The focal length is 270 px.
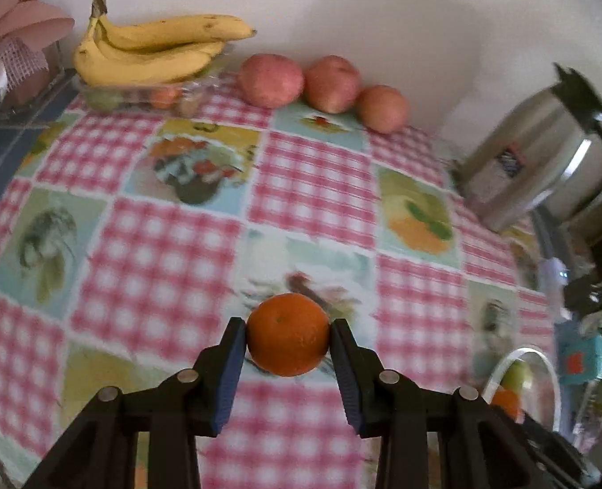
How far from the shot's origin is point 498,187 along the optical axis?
0.278m

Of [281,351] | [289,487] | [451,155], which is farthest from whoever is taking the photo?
[451,155]

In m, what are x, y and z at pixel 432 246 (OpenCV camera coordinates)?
(0.141, 0.002, 0.267)

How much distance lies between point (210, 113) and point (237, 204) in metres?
0.134

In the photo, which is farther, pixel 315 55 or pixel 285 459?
pixel 315 55

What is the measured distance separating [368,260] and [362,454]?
0.543ft

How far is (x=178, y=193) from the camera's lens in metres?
0.214

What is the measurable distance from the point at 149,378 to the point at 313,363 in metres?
0.121

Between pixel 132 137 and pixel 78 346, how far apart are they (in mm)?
206

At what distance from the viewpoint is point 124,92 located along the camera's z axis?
0.216m

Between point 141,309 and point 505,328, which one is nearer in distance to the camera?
point 141,309

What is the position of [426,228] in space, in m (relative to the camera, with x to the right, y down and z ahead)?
(0.137, -0.018, 0.275)

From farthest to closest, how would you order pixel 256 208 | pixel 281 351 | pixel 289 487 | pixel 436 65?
pixel 436 65
pixel 256 208
pixel 289 487
pixel 281 351

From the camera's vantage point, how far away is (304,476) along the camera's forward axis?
0.144 meters

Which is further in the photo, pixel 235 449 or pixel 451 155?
pixel 451 155

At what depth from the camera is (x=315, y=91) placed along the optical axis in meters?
0.296

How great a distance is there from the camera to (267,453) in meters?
0.147

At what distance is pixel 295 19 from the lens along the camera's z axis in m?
0.255

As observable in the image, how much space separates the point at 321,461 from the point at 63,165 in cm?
35.5

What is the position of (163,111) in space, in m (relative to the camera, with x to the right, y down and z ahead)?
(-0.151, -0.151, 0.252)

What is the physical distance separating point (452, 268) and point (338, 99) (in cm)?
23.5

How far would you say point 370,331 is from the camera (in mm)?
208

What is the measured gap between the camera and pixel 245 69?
256 mm
